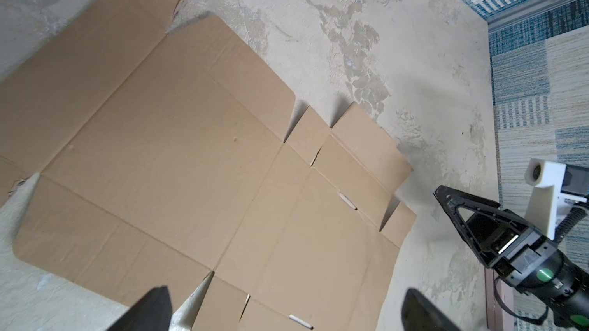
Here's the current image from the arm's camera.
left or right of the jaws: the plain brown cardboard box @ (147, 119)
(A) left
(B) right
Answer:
(A) left
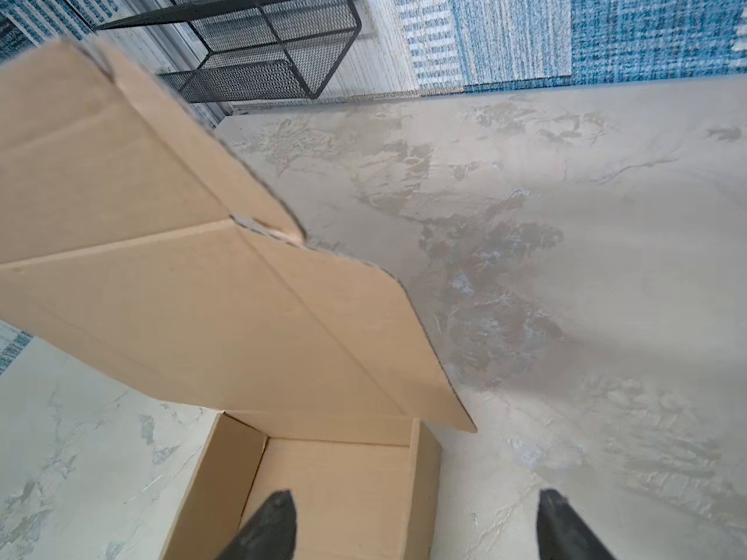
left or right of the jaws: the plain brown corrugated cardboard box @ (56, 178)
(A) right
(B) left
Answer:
(B) left
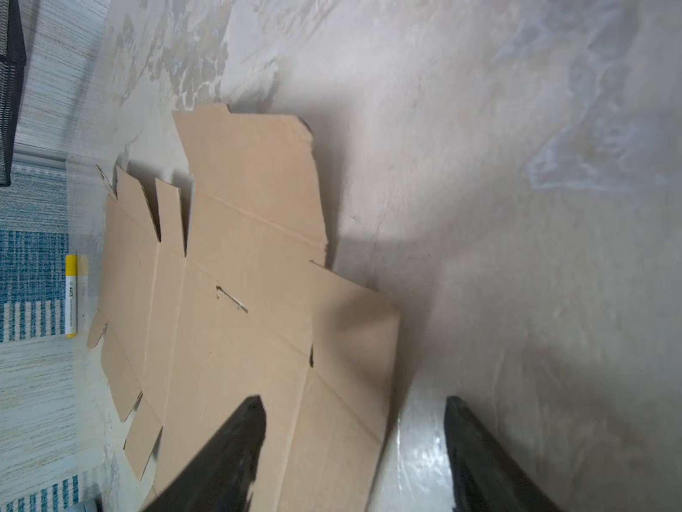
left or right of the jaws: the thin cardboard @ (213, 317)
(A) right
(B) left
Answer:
(B) left
